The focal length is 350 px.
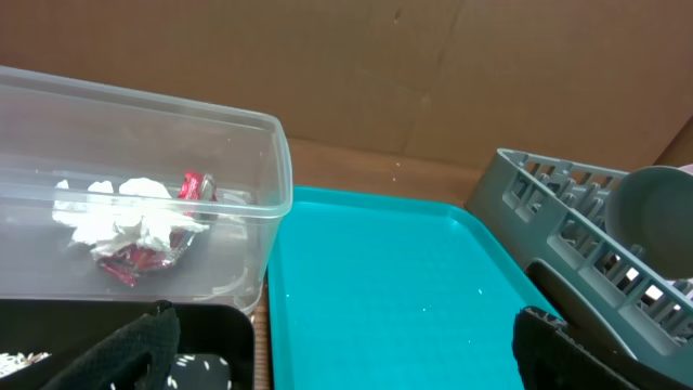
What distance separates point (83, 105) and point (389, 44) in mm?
421

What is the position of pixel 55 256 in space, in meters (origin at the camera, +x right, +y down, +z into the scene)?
(-0.185, 0.038, 0.221)

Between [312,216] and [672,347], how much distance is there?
0.361m

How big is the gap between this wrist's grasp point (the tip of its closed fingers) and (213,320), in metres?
0.174

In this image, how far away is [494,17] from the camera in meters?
0.572

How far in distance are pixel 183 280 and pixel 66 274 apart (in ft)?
0.235

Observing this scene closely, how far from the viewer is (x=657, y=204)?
1.227 ft

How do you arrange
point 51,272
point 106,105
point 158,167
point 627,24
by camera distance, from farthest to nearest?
point 627,24 > point 158,167 > point 106,105 > point 51,272

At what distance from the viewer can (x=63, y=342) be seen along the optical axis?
0.220 meters

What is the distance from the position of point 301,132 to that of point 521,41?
1.354ft

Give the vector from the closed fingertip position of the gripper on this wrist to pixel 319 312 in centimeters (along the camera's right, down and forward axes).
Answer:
(-2.3, 6.8, 21.1)

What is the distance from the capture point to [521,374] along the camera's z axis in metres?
0.092

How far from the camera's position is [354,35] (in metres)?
0.541

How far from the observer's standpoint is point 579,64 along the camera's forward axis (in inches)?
25.75

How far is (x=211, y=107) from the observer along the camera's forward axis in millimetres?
363

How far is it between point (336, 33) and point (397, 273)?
1.225ft

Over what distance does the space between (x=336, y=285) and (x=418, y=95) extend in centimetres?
40.7

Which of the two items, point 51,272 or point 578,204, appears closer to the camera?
point 51,272

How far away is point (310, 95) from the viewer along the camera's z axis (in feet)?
1.899

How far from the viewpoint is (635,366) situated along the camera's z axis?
62mm

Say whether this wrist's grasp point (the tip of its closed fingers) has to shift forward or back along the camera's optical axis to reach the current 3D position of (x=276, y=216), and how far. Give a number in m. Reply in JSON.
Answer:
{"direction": "forward", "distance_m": 0.143}

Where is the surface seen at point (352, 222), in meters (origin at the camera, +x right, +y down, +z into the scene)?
(0.006, 0.033, 0.435)

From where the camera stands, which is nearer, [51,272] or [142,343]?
[142,343]

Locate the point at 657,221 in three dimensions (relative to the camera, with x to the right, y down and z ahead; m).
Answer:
(0.336, 0.028, 0.376)

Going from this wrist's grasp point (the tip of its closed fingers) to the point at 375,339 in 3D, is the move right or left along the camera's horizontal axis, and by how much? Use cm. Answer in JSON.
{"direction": "right", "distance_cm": 2.5}

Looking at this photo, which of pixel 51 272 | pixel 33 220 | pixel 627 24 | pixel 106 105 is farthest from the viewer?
pixel 627 24
